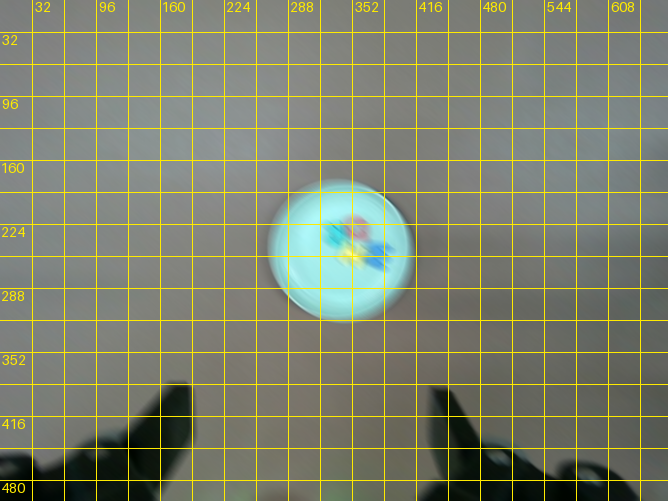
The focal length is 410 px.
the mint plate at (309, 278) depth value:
60.7 centimetres
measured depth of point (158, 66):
56.0 centimetres
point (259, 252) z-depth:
60.5 centimetres
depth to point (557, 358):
62.9 centimetres
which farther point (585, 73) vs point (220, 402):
point (220, 402)
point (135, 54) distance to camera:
55.8 centimetres
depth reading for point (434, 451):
14.3 centimetres
